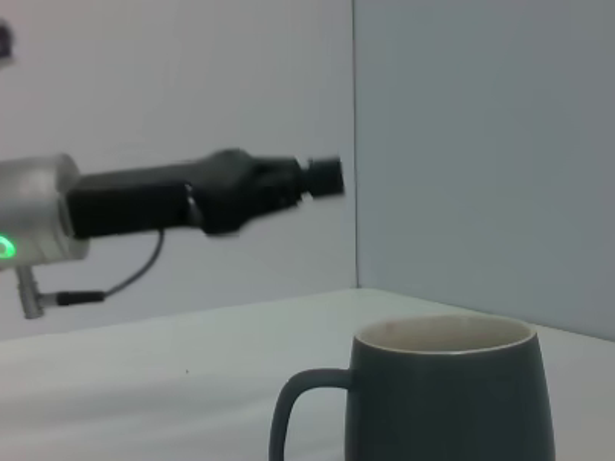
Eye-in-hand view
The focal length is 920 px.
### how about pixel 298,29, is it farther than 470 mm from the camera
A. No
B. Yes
B

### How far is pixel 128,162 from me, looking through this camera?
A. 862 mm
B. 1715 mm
A

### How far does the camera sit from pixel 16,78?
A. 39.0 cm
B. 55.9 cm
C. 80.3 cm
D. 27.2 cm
C

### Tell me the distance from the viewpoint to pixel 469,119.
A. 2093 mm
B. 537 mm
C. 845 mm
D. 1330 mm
C

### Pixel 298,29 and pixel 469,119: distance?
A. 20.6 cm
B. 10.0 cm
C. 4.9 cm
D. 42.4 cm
A

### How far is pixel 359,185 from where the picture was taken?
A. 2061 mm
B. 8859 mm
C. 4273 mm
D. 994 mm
D

